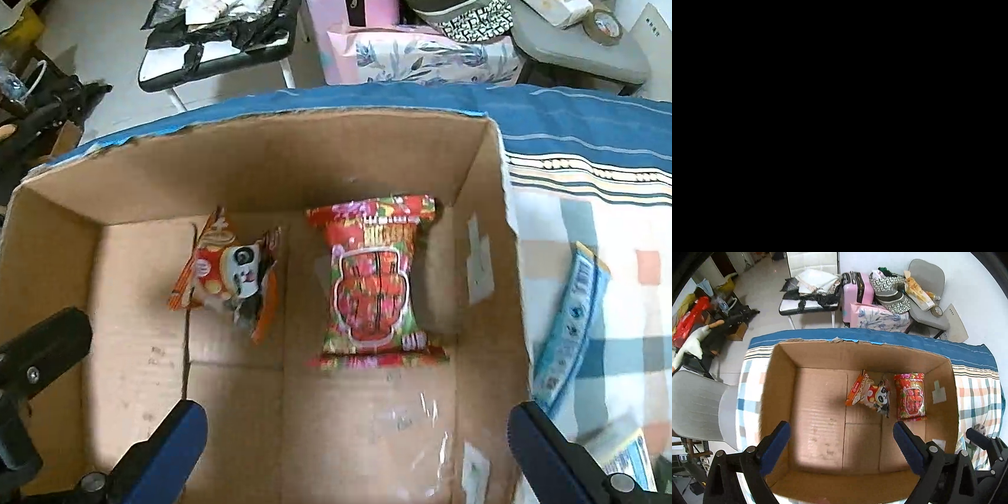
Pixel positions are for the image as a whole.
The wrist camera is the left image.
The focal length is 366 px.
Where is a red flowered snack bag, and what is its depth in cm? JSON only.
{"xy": [372, 291], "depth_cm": 21.6}
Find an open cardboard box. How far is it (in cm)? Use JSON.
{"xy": [501, 229], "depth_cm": 15.3}
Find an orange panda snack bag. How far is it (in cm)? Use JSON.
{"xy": [232, 274], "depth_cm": 20.8}
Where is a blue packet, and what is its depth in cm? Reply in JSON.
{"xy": [571, 323], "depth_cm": 21.6}
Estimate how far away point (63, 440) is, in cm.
22.0
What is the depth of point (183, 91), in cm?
112.7
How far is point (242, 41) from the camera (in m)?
0.635
